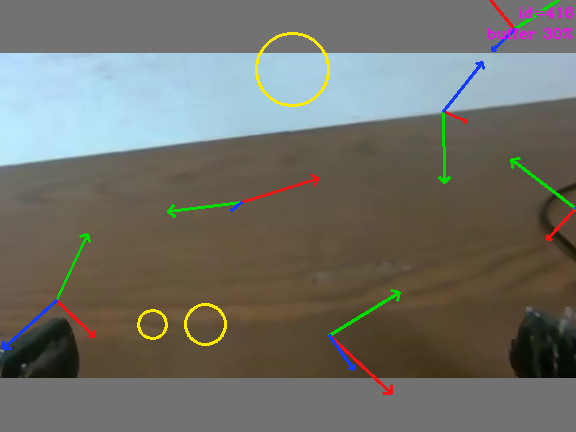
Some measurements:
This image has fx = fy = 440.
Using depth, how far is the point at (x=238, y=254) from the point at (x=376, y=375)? Roughly 170 mm
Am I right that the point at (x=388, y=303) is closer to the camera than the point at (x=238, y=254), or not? Yes
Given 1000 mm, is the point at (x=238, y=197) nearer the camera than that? Yes
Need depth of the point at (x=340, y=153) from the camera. Roughly 538 mm
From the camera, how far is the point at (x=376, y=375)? Roughly 278 mm
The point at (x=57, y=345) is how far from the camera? Roughly 86 mm
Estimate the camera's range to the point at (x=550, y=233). Roughly 369 mm
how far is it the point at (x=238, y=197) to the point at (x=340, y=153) Roughly 144 mm
